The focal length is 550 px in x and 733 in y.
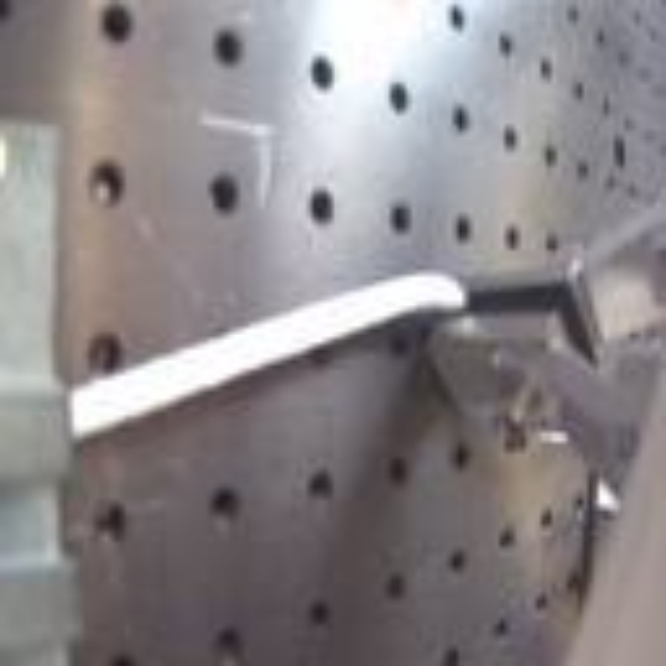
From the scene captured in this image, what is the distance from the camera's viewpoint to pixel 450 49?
15.3 centimetres

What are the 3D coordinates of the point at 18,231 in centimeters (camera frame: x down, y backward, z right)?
(-1.4, -8.5, -5.6)

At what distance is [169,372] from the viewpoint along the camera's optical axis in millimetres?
100

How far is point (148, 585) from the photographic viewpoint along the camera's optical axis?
103mm

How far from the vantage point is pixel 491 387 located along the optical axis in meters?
0.125

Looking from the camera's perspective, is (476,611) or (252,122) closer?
(252,122)

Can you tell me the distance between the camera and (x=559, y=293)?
11.5cm

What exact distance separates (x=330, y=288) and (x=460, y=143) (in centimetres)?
5.8

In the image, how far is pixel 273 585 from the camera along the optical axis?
12.0 centimetres

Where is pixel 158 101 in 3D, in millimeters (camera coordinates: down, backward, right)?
(-36, -103, -36)

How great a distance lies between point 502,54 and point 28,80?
14.4 centimetres

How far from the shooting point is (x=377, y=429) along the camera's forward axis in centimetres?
13.8

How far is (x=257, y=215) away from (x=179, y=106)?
25mm

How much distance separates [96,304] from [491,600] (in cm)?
14.0

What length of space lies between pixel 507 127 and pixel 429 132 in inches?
1.54

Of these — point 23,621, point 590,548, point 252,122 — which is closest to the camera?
point 23,621

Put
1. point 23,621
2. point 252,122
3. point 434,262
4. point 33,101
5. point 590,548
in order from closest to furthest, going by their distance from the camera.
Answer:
point 23,621 → point 33,101 → point 252,122 → point 434,262 → point 590,548

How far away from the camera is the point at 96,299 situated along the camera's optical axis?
0.318ft

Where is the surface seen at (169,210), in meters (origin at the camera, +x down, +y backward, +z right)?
(-0.019, -0.105, -0.034)

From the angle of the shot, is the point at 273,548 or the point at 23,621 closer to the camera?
the point at 23,621

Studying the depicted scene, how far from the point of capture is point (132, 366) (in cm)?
10.1

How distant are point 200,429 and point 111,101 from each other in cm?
5.3

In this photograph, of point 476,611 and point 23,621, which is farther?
point 476,611
